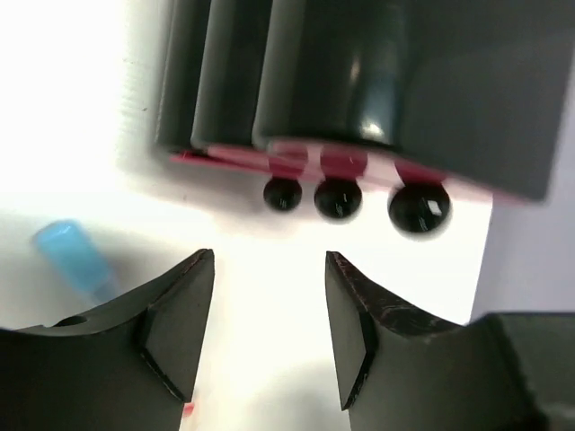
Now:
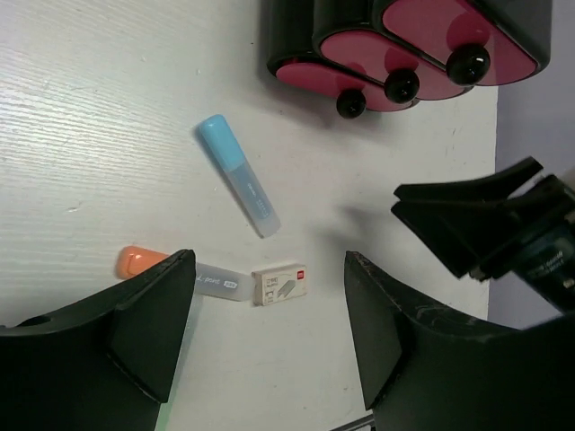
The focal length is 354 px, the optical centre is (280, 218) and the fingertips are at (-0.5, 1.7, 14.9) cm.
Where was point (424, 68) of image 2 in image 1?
[368, 183]
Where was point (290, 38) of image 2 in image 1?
[182, 125]
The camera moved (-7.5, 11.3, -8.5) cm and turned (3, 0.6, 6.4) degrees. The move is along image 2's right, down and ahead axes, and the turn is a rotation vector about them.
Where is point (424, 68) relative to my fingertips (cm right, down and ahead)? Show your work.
Same point in image 1: (368, 183)
Lens distortion: small
Without the rotation = (368, 183) rotated by (-3, -0.6, -6.4) degrees = (360, 192)
Shift in y = 192 - 68 = 124 px
Pixels from centre = 192 - 218 = -26 px
Depth = (focal length × move down - pixels from centre × move ahead) / shift = (354 × 11.3 - (-26) × (-8.5)) / 124 = (4000.2 - 221) / 124 = 3779.2 / 124 = 30.5 cm
Right of the camera ≈ 12.5 cm
Down from the camera ≈ -13.1 cm
Offset = (right, down, depth) - fingertips = (12.5, -13.1, 30.5) - (-0.5, 1.7, 14.9) = (13.0, -14.8, 15.6) cm
Between the fingers? no
